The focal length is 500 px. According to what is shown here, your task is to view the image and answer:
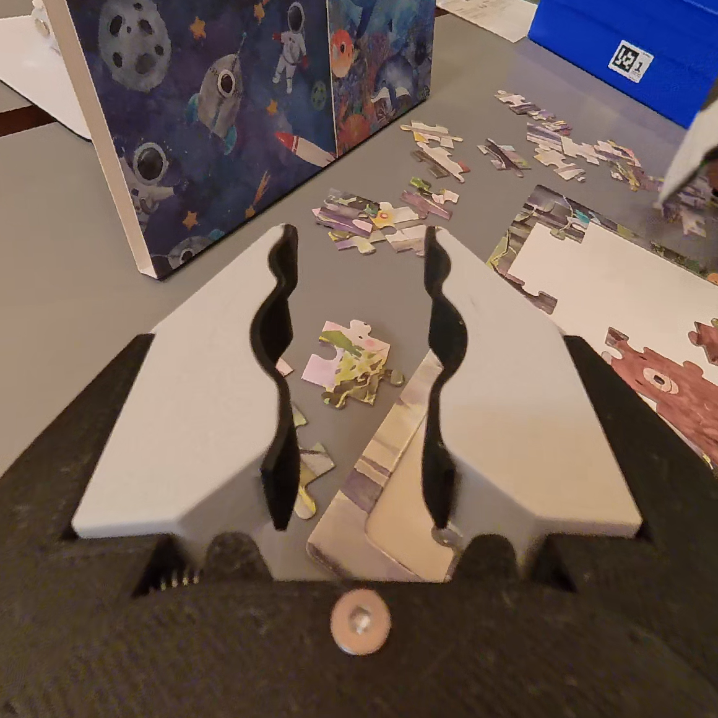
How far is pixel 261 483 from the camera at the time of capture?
73mm

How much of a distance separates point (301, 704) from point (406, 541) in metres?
0.137

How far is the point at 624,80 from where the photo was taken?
513 millimetres

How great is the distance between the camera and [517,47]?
536mm

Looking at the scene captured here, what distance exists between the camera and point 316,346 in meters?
0.221

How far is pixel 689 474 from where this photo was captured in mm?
72

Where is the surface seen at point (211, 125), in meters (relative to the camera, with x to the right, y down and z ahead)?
(-0.066, -0.105, 0.209)

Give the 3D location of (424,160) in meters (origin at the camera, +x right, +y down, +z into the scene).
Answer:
(0.047, -0.144, 0.335)

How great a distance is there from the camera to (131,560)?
6.4 centimetres

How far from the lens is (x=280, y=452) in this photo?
76 millimetres

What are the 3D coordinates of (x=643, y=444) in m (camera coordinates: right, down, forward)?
(0.042, 0.011, 0.075)

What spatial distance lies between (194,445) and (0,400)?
142 mm

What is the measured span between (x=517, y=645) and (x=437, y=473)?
0.093 ft

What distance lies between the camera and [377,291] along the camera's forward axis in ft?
0.817

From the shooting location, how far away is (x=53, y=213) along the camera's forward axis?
0.756ft

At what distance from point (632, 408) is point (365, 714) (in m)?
0.058
